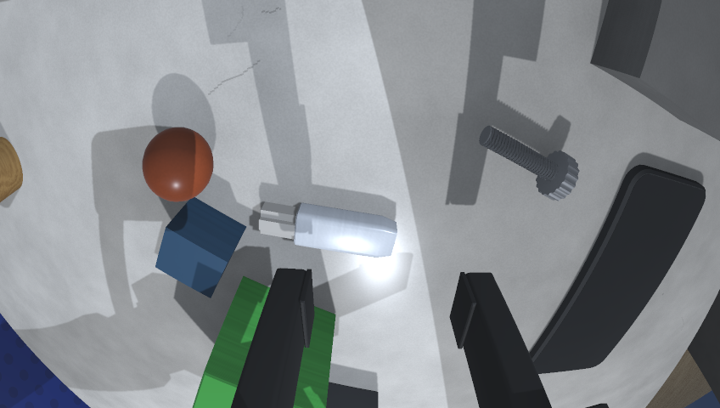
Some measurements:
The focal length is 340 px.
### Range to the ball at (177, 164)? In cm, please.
10.5 centimeters

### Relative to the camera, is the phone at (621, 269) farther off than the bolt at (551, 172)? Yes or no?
yes

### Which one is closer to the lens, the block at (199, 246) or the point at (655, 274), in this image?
the block at (199, 246)

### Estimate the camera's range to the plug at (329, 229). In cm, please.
13.3 centimeters

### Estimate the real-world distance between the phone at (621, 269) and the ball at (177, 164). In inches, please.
8.4 inches

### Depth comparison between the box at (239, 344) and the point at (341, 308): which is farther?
the point at (341, 308)

